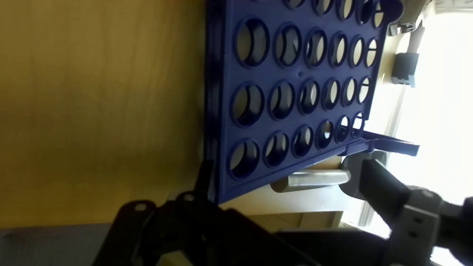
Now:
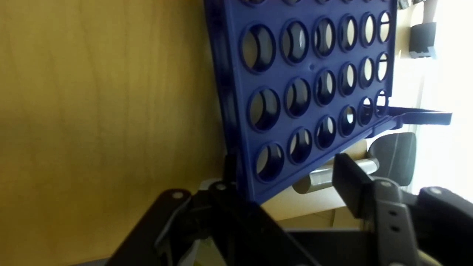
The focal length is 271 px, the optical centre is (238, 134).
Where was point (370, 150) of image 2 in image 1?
[344, 162]
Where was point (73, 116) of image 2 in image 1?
[77, 80]
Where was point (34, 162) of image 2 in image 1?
[33, 117]
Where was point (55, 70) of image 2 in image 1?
[67, 31]
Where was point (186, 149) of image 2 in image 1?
[177, 131]
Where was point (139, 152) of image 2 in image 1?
[133, 125]
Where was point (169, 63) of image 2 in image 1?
[175, 45]
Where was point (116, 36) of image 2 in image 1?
[130, 9]
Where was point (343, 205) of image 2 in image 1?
[313, 210]
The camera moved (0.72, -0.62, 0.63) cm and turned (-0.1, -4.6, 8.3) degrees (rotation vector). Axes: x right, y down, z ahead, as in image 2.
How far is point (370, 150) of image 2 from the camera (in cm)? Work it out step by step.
Match in image 1: (344, 162)
Lens distortion: small
Without the rotation = (344, 162) rotated by (0.1, 4.6, -8.3) degrees = (373, 145)
Parallax in y = 145 − 150 = -5 px, too small to triangulate
Depth by eye ≈ 41.2 cm
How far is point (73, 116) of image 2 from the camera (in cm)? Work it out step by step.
Match in image 1: (77, 80)
Lens distortion: small
Without the rotation = (77, 80) rotated by (0.1, 4.6, -8.3) degrees = (99, 103)
Parallax in x = 99 − 73 = 26 px
Pixels from centre = 99 − 238 = -139 px
Depth = (focal length × move right − pixels from centre × move ahead) / parallax = (271 × 0.72 − (-139) × 0.63) / 26 = (195.12 − (-87.57)) / 26 = 282.69 / 26 = 10.9 cm
